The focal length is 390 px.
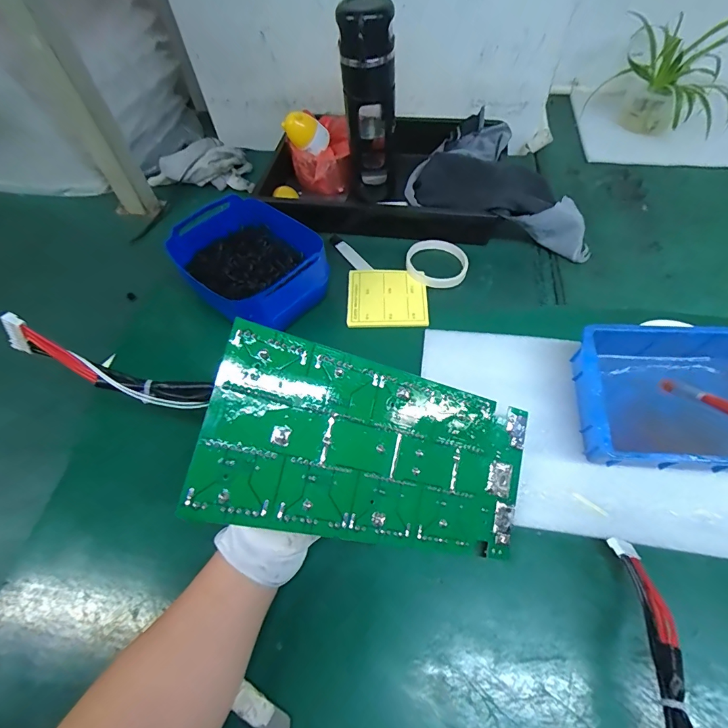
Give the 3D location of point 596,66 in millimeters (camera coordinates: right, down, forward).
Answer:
(453, -580, 769)

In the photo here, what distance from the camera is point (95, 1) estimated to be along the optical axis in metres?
0.640

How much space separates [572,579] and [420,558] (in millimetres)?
133

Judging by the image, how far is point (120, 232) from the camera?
0.663 metres

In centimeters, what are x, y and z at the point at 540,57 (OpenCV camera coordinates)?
(27.4, -47.5, 61.1)

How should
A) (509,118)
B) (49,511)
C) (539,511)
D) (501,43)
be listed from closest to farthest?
(539,511) → (49,511) → (501,43) → (509,118)

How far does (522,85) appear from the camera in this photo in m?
0.643

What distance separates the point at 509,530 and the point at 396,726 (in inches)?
7.03

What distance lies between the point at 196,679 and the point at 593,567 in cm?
33.4

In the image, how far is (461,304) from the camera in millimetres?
529

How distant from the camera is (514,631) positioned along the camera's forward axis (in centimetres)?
33.4

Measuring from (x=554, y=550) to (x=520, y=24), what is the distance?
0.715m

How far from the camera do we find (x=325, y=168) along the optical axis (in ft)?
2.046

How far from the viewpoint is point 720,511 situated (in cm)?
36.6

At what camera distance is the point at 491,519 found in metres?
0.356

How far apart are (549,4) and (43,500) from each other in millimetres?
906

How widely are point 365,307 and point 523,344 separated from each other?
0.663 ft

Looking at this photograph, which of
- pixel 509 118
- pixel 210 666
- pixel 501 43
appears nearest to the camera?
pixel 210 666

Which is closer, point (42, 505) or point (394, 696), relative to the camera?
point (394, 696)

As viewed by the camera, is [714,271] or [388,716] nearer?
[388,716]

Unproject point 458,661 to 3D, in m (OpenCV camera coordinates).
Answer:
(0.078, 0.246, 0.326)

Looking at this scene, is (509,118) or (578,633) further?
(509,118)

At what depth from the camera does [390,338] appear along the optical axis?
0.502 m
